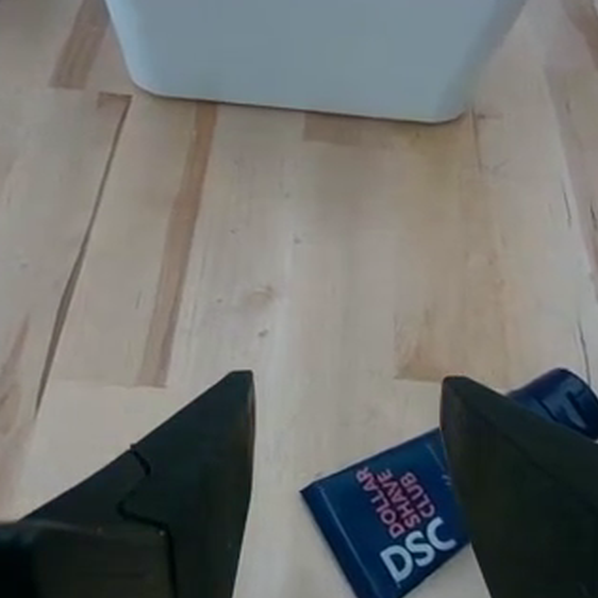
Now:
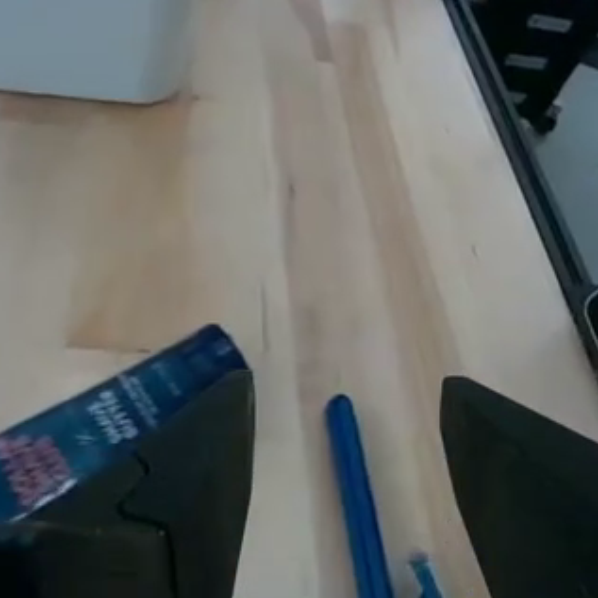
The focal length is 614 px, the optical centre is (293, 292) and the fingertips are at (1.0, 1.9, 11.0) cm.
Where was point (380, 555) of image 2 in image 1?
out of view
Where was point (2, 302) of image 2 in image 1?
[336, 329]
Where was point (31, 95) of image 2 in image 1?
[330, 114]
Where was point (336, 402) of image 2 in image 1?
out of view
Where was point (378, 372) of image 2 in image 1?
out of view
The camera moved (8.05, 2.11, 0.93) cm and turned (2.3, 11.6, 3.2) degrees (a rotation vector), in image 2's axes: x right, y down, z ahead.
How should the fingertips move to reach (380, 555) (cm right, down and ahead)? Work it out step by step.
Same point in image 1: out of view, so can't triangulate
Depth ≈ 20.0 cm
Right of the camera = (x − centre x) × depth / focal length = (380 − 293) × 20.0 / 614 = 2.8 cm
Down from the camera = (y − centre y) × depth / focal length = (555 − 292) × 20.0 / 614 = 8.6 cm
From the fingertips = (right, down, depth) − fingertips = (2.8, 8.6, 20.0) − (1.0, 1.9, 11.0) = (1.8, 6.7, 9.0) cm
Would closing now pinch that exact spot? no
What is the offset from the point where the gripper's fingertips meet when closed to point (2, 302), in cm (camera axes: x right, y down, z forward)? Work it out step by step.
Same point in image 1: (336, 329)
Lens distortion: small
Corrected for the turn = (336, 329) rotated by (-2.3, -11.6, -3.2) degrees = (214, 355)
Shift in x = 214 − 2 = 212 px
Pixels from centre = 214 − 293 = -79 px
Depth = (focal length × move right − pixels from centre × move ahead) / shift = (614 × 8.05 − (-79) × 0.93) / 212 = (4942.7 − (-73.47)) / 212 = 5016.17 / 212 = 23.7 cm
Right of the camera = (x − centre x) × depth / focal length = (2 − 293) × 23.7 / 614 = -11.2 cm
Down from the camera = (y − centre y) × depth / focal length = (302 − 292) × 23.7 / 614 = 0.4 cm
From the fingertips = (right, down, depth) − fingertips = (-11.2, 0.4, 23.7) − (1.0, 1.9, 11.0) = (-12.2, -1.5, 12.7) cm
Would closing now pinch that exact spot? no
